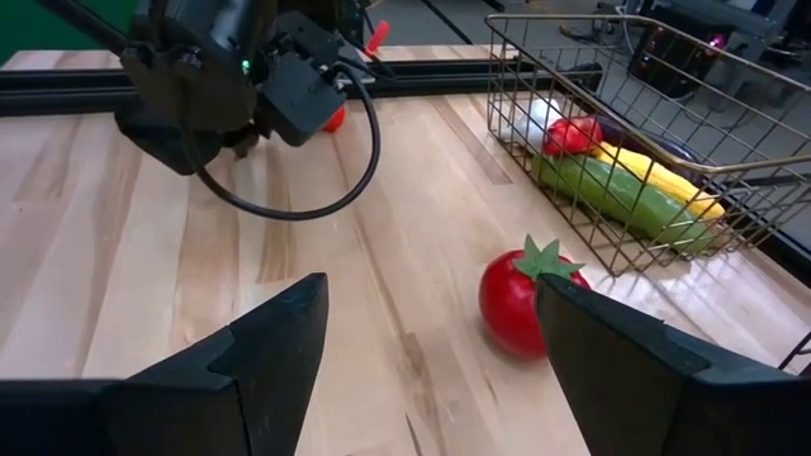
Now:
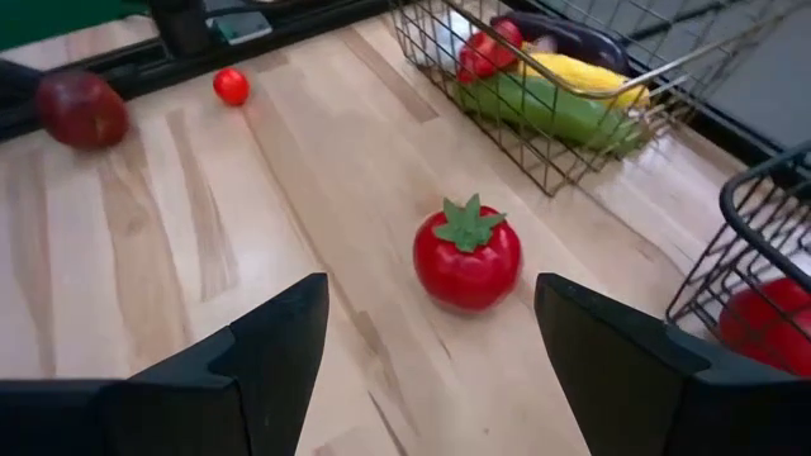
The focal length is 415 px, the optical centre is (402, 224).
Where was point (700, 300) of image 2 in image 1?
hidden
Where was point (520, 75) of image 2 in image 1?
[600, 161]
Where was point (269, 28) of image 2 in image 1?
[372, 79]
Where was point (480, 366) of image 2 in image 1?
[527, 419]
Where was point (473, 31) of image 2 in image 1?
[559, 119]
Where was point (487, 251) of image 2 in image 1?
hidden
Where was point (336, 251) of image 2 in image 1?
[396, 272]
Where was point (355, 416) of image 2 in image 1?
[386, 433]
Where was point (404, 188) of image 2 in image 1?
[472, 234]
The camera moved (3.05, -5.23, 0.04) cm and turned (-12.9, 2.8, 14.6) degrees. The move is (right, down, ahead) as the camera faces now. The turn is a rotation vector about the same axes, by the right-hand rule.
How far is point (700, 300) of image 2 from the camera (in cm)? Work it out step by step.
In image 1: hidden, so can't triangulate
Depth by eye ≈ 27.8 cm
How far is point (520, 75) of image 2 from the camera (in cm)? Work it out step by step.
In image 1: (600, 161)
Lens distortion: small
Corrected for the turn = (600, 161) rotated by (12.9, -2.8, -14.6) degrees = (554, 14)
Parallax in y = 14 - 75 = -61 px
Pixels from centre = 14 - 224 = -210 px
Depth = (focal length * move down - pixels from centre * move ahead) / parallax = (415 * (-5.23) - (-210) * 0.04) / (-61) = (-2170.45 - (-8.4)) / (-61) = -2162.05 / (-61) = 35.4 cm
